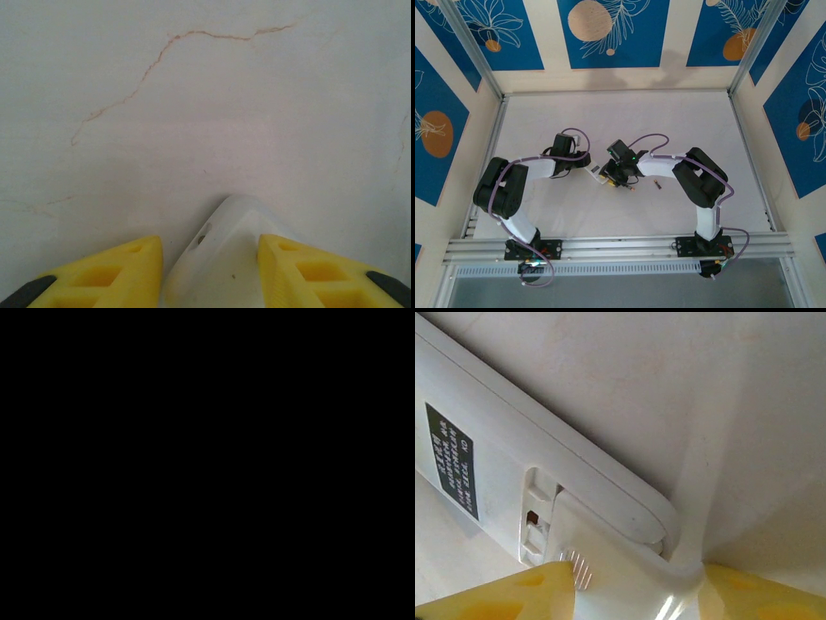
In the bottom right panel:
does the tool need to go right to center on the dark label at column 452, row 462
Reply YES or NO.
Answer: NO
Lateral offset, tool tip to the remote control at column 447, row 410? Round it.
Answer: Around 5 centimeters left.
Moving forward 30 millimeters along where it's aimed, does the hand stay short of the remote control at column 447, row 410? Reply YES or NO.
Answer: NO
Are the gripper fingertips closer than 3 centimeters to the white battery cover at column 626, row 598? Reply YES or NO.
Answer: YES
